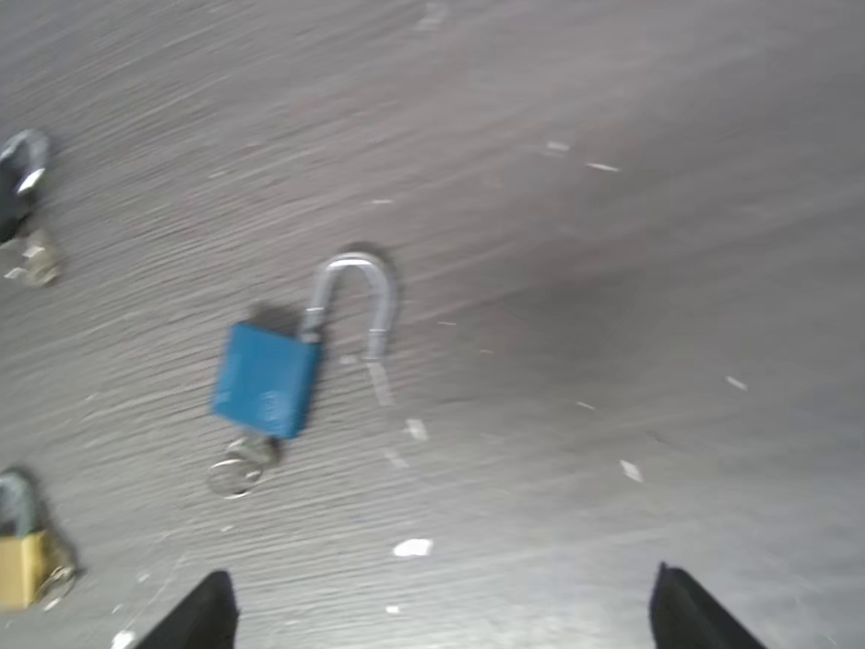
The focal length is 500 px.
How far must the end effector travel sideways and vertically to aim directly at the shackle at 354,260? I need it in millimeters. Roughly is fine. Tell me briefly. That's 35 mm left and 15 mm up.
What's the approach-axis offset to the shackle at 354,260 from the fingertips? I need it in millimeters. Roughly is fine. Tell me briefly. Close to 123 mm.
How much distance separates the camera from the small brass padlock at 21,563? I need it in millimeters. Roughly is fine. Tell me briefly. 216 mm from the camera.
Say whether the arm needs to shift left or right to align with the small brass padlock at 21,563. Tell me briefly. From what I can see, left.
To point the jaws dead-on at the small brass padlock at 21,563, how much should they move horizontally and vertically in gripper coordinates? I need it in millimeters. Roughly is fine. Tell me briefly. It's 183 mm left and 101 mm down.
